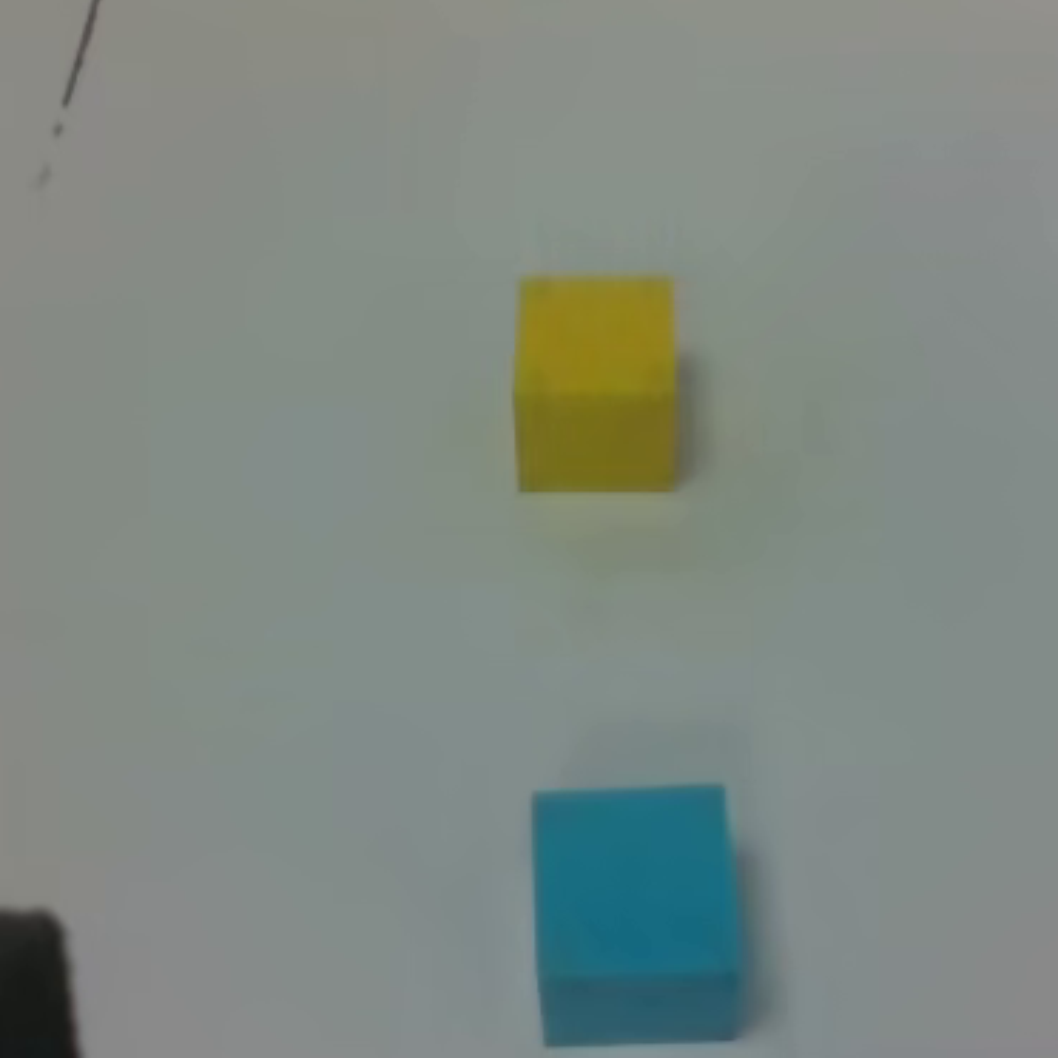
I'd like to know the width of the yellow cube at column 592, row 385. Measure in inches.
1.6 inches.

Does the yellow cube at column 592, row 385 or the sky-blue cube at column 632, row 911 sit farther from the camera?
The yellow cube.

